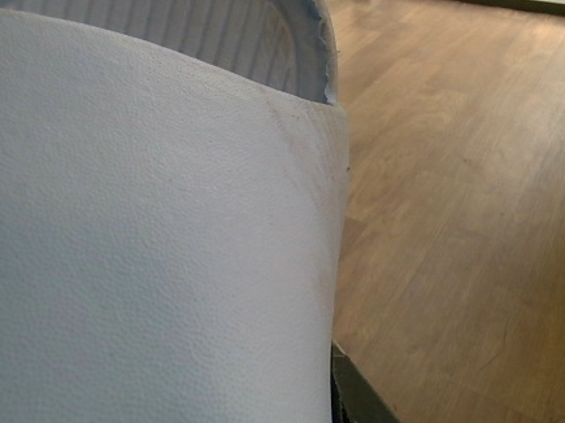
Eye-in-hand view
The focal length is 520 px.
The camera is separated from the white slide shoe at x=86, y=293 by 2.3in.
In this photo, of the spot at pixel x=552, y=168 and the spot at pixel x=295, y=193, the one closer to the camera is the spot at pixel x=295, y=193.
The depth of the spot at pixel x=547, y=375 is 22.6in.
Seen from the camera, of the spot at pixel x=225, y=204 and the spot at pixel x=414, y=147 the further one is the spot at pixel x=414, y=147.
From the lens, the spot at pixel x=479, y=61 is about 47.9in away.
Along the camera's viewing axis, the spot at pixel x=425, y=288 is 26.5in out.
Between the spot at pixel x=295, y=193 and the white slide shoe at x=86, y=293, the distance is 1.2in.
